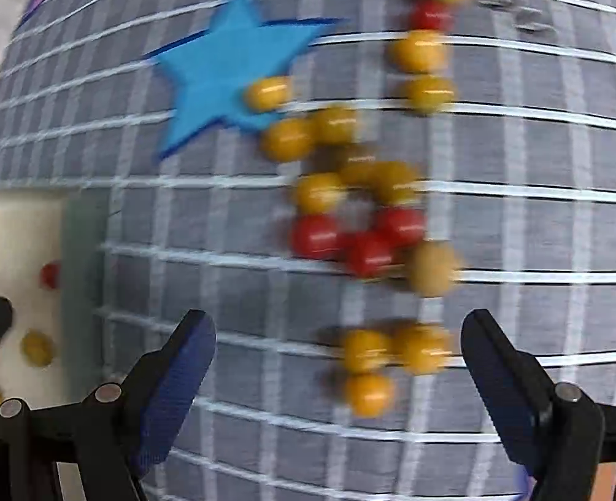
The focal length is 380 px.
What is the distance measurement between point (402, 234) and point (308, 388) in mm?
94

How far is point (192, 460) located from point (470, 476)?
167 mm

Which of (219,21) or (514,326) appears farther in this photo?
(219,21)

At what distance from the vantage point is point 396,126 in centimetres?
18.2

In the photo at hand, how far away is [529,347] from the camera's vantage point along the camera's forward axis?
0.531ft

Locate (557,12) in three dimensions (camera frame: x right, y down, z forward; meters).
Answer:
(0.149, -0.141, 0.156)

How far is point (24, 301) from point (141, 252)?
5.77 inches

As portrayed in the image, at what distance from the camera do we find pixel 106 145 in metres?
0.23

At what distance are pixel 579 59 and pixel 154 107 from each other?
10.53 inches

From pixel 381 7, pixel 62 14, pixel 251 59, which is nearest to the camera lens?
pixel 381 7

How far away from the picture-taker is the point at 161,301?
0.21 metres

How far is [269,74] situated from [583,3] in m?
0.21

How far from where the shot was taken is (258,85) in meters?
0.19

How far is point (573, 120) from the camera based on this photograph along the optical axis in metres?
0.16

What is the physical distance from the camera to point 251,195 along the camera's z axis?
0.20 m

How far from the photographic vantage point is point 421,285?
160 millimetres

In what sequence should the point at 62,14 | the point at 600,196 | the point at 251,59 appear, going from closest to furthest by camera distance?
the point at 600,196 → the point at 251,59 → the point at 62,14

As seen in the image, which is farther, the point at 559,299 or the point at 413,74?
the point at 413,74

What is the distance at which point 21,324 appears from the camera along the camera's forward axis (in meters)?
0.25

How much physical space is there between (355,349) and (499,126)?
132mm

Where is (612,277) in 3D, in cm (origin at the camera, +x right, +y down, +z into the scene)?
(15.8, 1.8, 15.0)

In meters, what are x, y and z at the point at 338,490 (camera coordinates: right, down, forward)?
(0.014, 0.138, 0.184)

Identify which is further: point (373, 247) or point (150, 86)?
point (150, 86)
